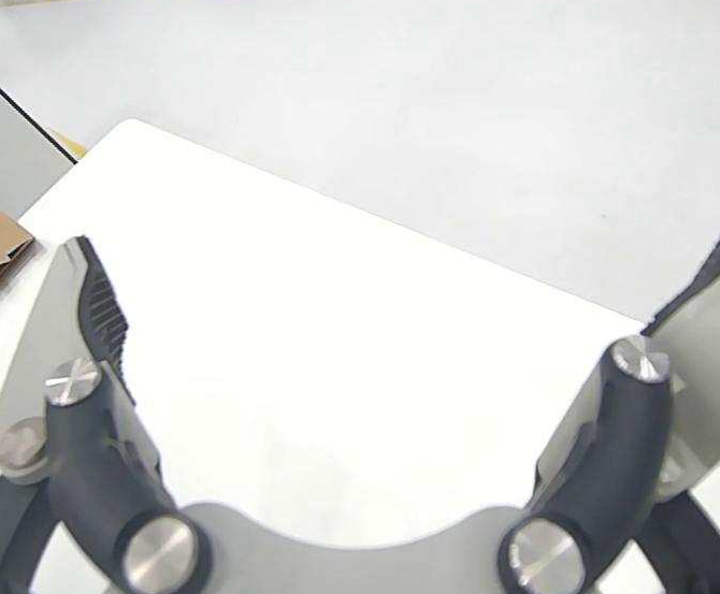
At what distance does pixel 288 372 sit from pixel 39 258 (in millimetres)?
430

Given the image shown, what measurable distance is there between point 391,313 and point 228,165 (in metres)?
0.316

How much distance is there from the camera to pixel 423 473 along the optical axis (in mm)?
311

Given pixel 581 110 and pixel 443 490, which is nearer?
pixel 443 490

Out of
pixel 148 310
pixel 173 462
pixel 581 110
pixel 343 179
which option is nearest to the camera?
pixel 173 462

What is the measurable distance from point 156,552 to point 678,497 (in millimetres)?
75

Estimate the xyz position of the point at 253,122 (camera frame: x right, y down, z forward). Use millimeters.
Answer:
(-380, -597, 1691)

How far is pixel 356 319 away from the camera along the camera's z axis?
0.387 meters

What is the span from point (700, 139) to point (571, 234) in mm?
367

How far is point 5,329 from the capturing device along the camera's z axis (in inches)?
22.85

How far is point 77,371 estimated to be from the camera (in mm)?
84

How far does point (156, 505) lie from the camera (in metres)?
0.070

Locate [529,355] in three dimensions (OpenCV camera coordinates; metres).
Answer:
(0.101, 0.035, 0.315)

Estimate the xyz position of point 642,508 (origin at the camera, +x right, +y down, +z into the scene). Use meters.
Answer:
(0.035, 0.027, 0.066)

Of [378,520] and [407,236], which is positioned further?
[407,236]

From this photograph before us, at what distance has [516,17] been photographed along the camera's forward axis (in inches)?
58.09

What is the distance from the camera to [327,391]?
1.208 ft

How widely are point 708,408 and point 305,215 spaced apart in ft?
1.382

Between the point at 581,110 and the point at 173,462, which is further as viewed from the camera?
the point at 581,110

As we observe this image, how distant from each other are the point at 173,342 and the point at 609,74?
125.2 cm

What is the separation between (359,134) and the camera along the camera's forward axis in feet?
4.751

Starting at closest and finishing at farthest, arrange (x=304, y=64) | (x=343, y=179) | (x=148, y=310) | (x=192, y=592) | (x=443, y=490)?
(x=192, y=592) < (x=443, y=490) < (x=148, y=310) < (x=343, y=179) < (x=304, y=64)

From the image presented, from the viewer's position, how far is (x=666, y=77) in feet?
3.703
